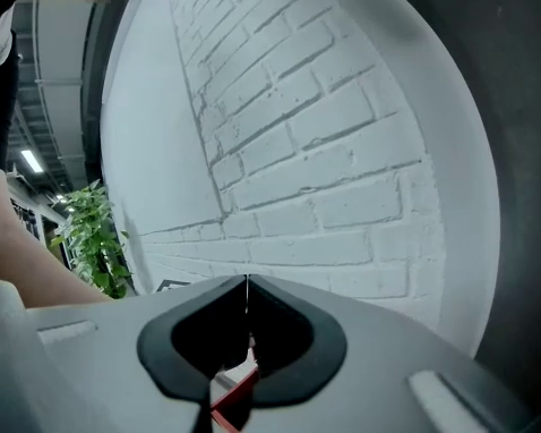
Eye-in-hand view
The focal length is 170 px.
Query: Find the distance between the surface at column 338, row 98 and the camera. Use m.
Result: 0.160 meters
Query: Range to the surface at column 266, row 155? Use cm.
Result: 24.0 centimeters
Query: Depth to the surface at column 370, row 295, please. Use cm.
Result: 19.9 centimeters
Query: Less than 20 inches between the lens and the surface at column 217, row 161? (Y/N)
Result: Y
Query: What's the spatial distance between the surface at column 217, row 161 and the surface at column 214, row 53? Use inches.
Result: 9.0 inches
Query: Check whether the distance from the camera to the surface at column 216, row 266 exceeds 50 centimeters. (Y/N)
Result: N
